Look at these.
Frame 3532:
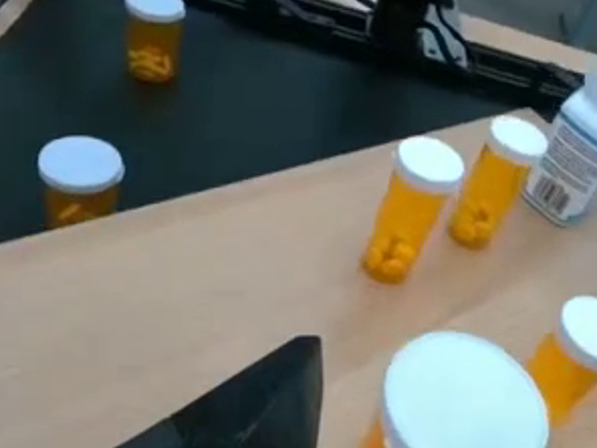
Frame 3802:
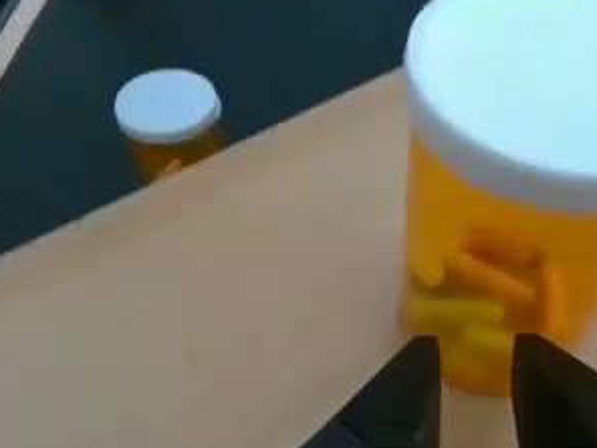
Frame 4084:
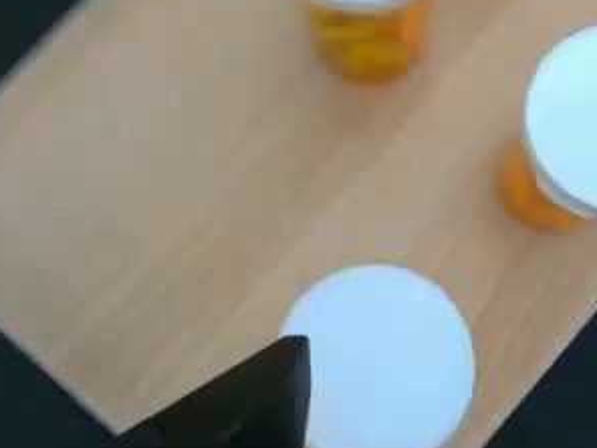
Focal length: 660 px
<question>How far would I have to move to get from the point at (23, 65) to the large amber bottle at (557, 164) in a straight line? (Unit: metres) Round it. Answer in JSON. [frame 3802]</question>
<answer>{"result_m": 0.43}</answer>
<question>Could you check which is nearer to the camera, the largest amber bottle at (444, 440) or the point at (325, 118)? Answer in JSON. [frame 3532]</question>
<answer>{"result": "largest amber bottle at (444, 440)"}</answer>
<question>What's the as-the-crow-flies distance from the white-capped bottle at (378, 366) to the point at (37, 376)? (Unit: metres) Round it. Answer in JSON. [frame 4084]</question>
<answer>{"result_m": 0.28}</answer>
